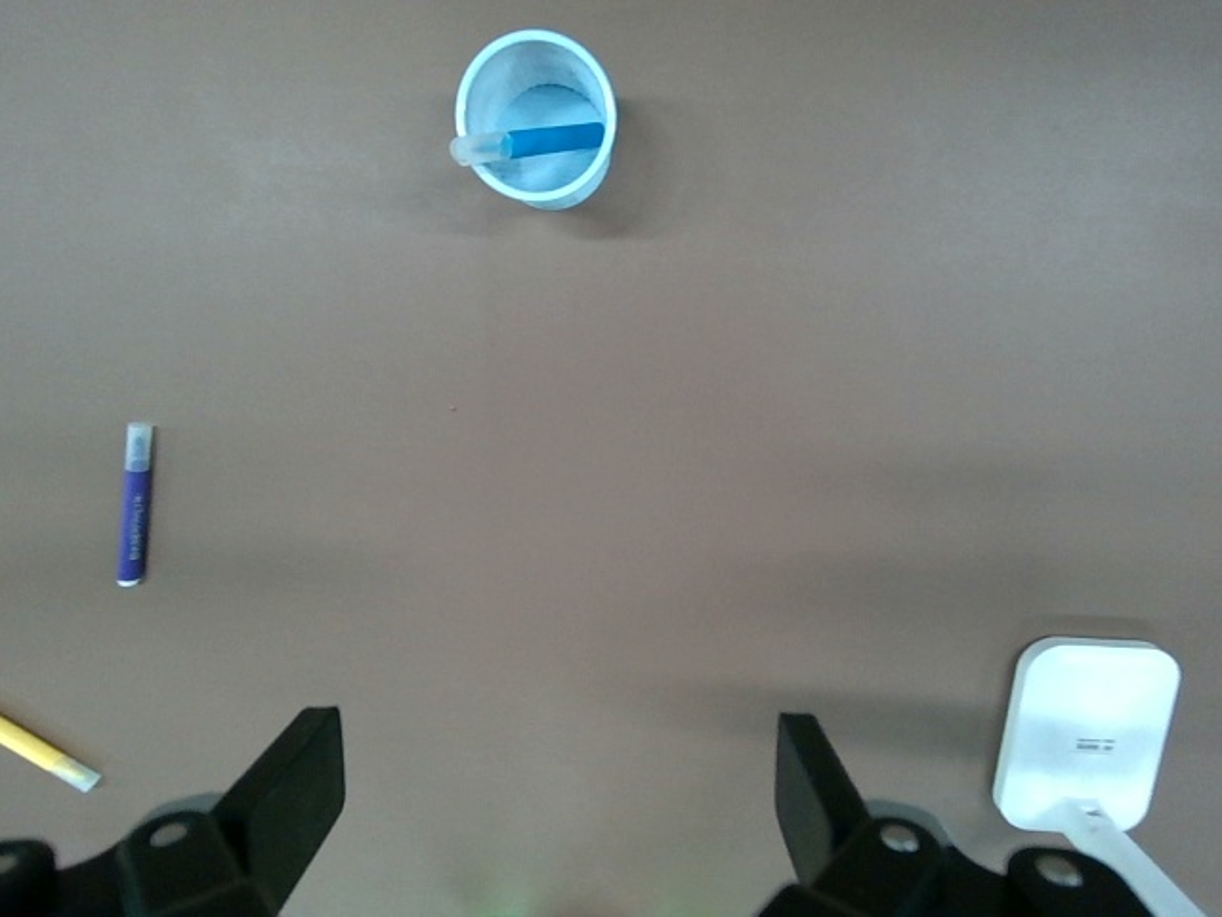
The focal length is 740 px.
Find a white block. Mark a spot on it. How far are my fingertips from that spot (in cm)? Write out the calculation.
Where the fingertips would meet: pixel (566, 730), depth ~ 16.4 cm
White block: pixel (1091, 736), depth ~ 57.6 cm
Forward = object depth - fingertip depth = 57.6 - 16.4 = 41.2 cm
Right of the fingertips ~ 38.6 cm
Down from the fingertips ~ 15.7 cm
Straight-line distance = sqrt(forward**2 + right**2 + down**2) = sqrt(41.2**2 + 38.6**2 + 15.7**2) = 58.6 cm
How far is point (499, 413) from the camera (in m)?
0.548
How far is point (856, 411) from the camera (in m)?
0.540
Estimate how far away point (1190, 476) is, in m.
0.544
